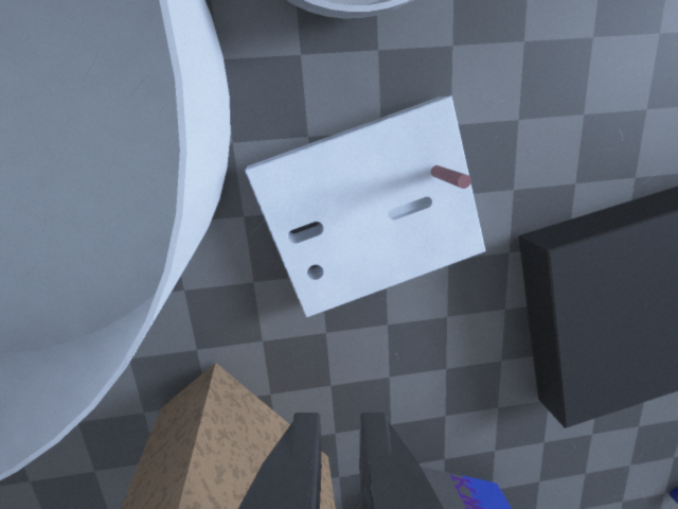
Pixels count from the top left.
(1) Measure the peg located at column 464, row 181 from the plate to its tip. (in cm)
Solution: 2.8 cm
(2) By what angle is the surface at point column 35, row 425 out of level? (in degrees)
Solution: 90°
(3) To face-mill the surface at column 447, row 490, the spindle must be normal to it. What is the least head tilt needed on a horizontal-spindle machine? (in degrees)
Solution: 0°
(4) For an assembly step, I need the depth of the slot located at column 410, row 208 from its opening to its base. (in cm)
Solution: 0.4 cm
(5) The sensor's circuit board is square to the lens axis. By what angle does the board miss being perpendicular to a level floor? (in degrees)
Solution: 70°
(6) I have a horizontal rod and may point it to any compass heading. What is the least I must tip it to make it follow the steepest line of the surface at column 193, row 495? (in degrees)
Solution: 90°
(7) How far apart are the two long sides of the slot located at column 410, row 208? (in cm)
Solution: 0.5 cm
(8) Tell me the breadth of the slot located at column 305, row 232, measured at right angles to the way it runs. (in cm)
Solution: 0.6 cm
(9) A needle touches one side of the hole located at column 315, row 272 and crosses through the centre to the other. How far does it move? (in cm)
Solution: 0.7 cm
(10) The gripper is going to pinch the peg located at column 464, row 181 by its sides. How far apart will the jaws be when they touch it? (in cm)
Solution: 0.5 cm
